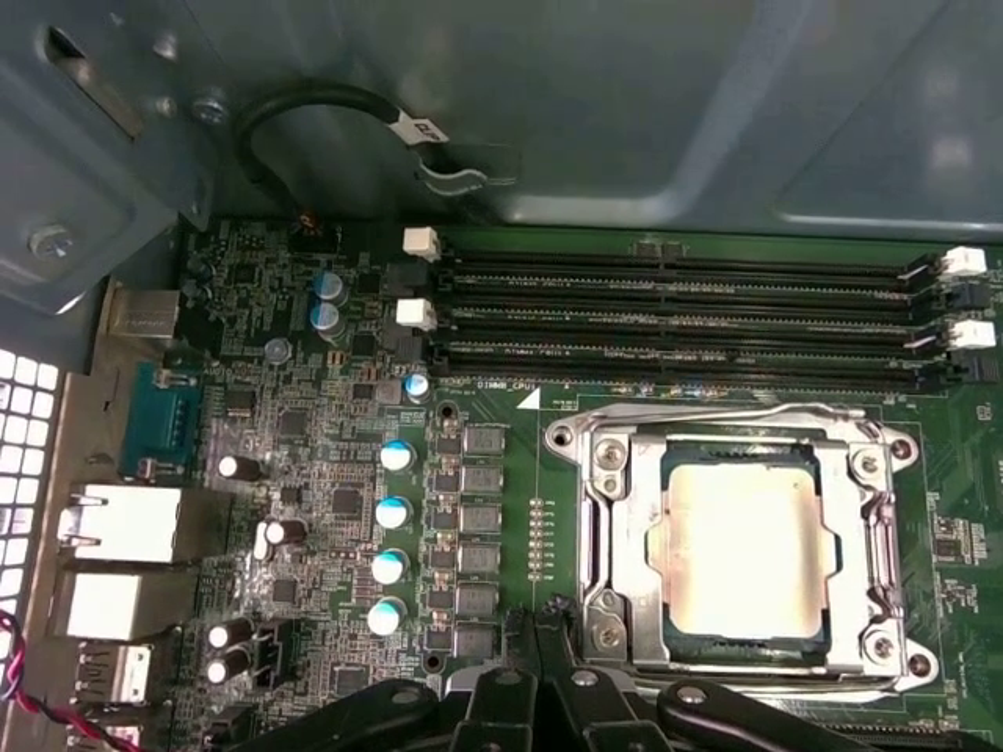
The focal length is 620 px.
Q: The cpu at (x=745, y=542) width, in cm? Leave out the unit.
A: 5.0
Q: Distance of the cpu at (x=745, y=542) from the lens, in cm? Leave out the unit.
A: 16.0
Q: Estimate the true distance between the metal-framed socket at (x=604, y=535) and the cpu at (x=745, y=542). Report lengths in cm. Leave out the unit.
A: 3.6
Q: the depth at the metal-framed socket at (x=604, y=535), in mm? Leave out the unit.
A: 164
